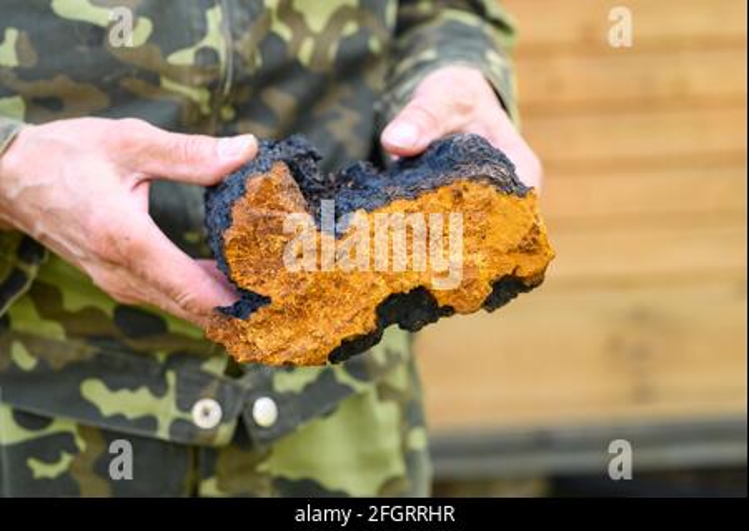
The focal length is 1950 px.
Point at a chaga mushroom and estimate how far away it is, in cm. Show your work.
Location: (368, 248)
Opposite edges: (225, 272), (538, 215)
Size in the image = √((538 − 225)² + (272 − 215)²) = 318 px
Real size ≈ 16.5 cm
Depth = focal length × real size / size in the image = 1950 × 16.5 / 318 = 101.2 cm
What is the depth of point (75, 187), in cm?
105.4
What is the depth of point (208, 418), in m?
1.183
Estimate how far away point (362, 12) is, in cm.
121.7
